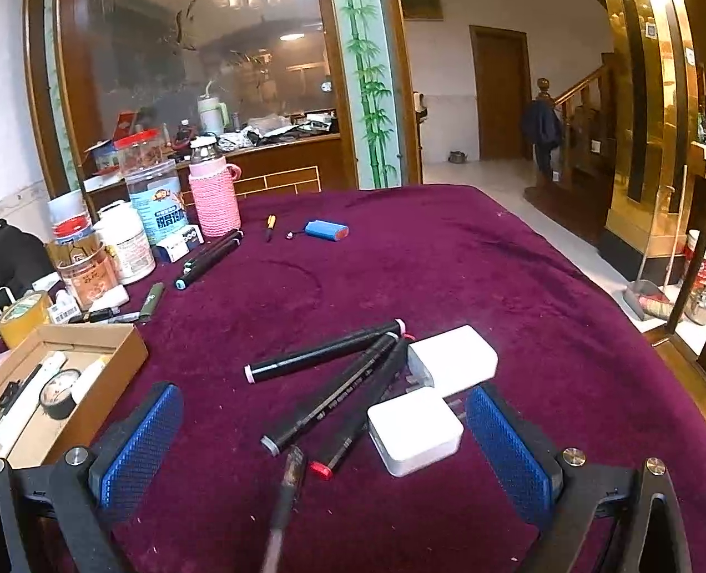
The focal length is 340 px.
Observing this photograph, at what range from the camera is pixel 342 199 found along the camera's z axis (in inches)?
27.35

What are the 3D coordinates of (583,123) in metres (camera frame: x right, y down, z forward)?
(2.317, -1.572, 2.514)

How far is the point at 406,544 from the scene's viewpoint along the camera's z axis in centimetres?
14.8

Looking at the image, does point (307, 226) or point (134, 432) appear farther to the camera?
point (307, 226)

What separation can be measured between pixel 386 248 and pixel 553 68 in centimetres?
537.8

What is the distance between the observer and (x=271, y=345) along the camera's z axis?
0.315m

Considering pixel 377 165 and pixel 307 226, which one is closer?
pixel 307 226

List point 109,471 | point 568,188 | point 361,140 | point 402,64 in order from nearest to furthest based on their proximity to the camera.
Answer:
point 109,471, point 402,64, point 361,140, point 568,188

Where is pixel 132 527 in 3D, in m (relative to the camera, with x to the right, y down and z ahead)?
(-0.140, 0.161, 0.146)

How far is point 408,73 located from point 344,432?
1285 mm

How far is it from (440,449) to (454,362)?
0.069 metres

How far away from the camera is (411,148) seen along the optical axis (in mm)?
1278

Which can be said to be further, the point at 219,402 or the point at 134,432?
the point at 219,402

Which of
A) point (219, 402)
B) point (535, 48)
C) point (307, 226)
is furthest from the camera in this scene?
point (535, 48)

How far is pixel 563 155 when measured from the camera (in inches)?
103.01

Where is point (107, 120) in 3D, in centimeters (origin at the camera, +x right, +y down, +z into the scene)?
(-117.1, -81.7, 119.2)

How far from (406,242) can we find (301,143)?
2.886ft

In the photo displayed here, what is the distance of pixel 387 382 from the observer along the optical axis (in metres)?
0.243

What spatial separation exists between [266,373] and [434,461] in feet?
0.498

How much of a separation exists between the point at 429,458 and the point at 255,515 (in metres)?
0.113

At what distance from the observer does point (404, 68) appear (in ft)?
3.573

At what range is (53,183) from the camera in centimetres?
115.2

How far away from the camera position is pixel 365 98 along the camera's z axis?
1250mm
